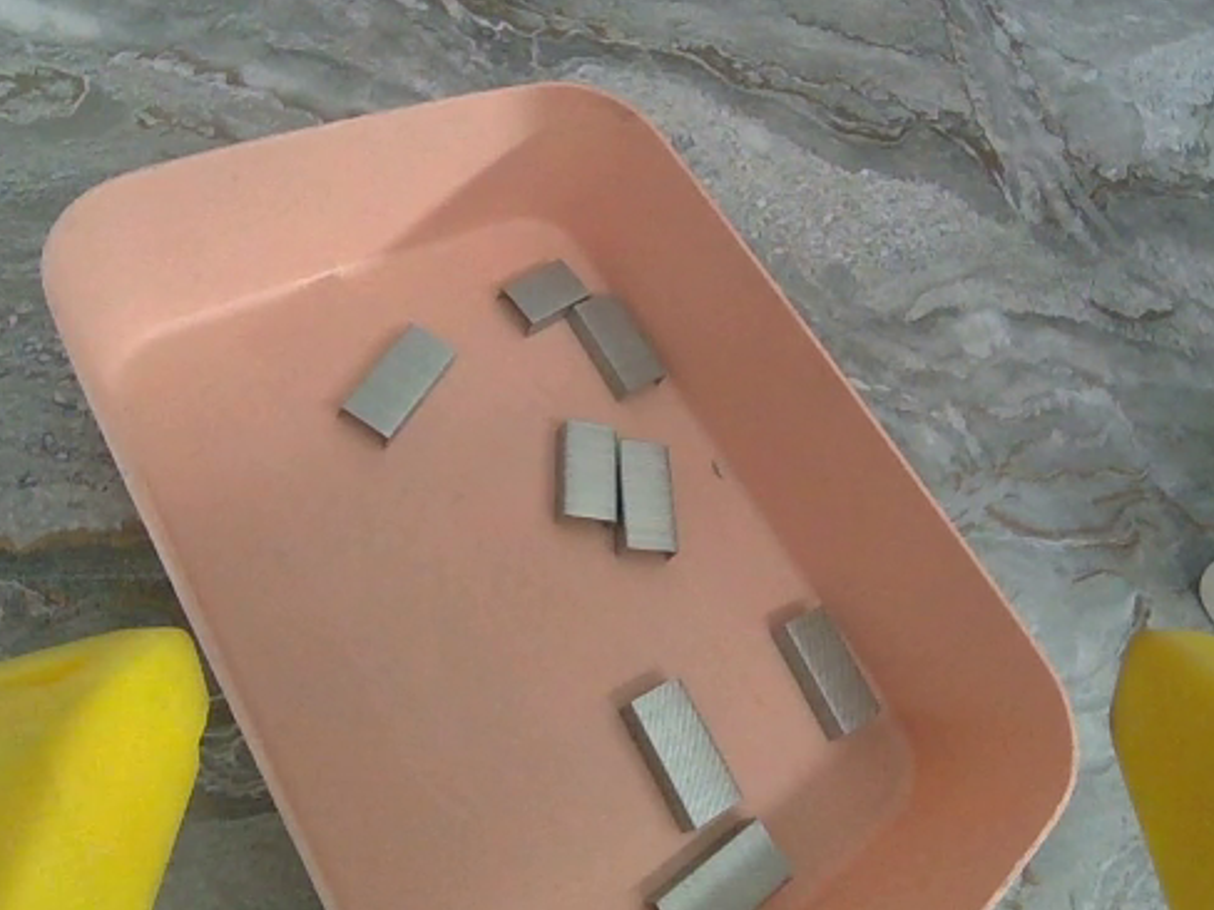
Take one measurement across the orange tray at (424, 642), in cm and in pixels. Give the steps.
Real size ≈ 13.4 cm
Edge pixels: (228, 694), (856, 398)
Size in pixels = √((856 - 228)² + (694 - 398)²) = 694 px
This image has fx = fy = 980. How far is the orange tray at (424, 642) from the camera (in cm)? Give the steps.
Depth = focal length × real size / size in pixels = 980 × 13.4 / 694 = 18.9 cm
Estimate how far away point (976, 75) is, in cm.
37.8
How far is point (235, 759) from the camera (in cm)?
16.9
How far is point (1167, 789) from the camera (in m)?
0.084
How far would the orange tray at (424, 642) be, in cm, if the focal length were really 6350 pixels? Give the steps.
Depth = focal length × real size / size in pixels = 6350 × 13.4 / 694 = 122.6 cm
